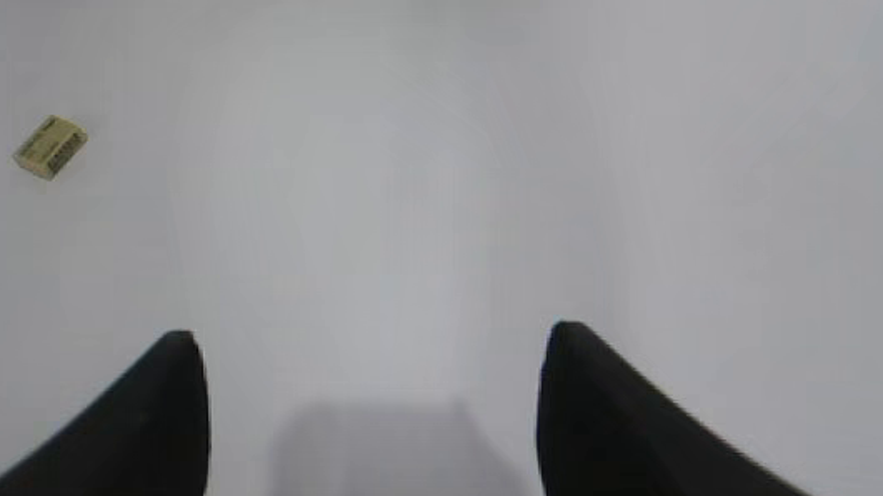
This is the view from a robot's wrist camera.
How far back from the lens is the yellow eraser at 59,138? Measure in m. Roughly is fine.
0.42 m.

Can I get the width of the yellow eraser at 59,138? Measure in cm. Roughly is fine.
Best guess: 2 cm.

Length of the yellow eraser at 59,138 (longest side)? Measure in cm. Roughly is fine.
It's 3 cm long.

